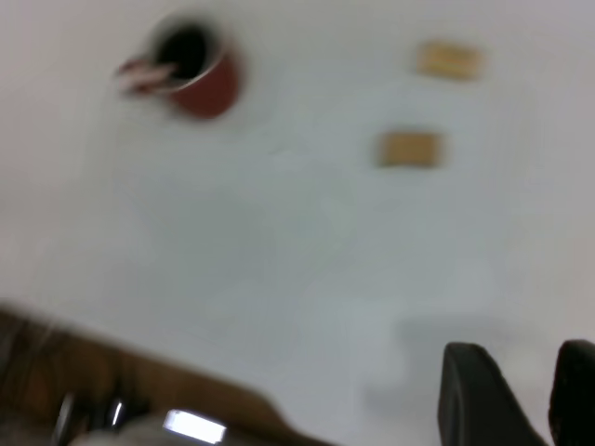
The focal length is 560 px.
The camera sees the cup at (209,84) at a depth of 57.9 centimetres.
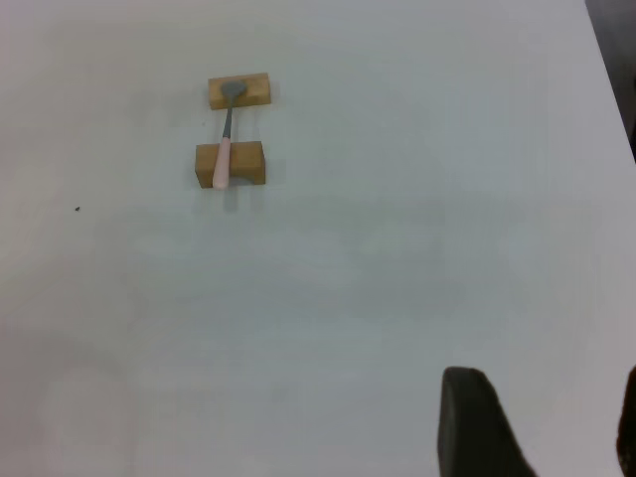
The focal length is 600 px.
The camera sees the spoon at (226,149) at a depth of 56.0 centimetres.
